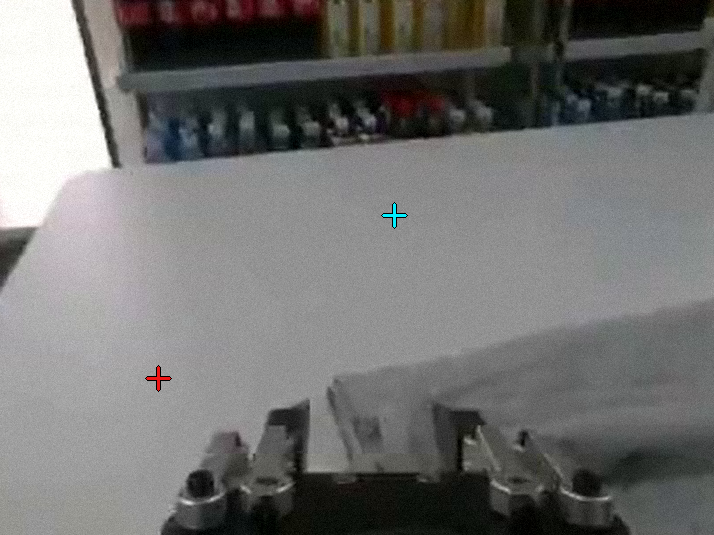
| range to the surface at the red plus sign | 0.326m |
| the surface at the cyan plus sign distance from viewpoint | 0.498m |
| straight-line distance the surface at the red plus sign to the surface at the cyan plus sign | 0.248m |
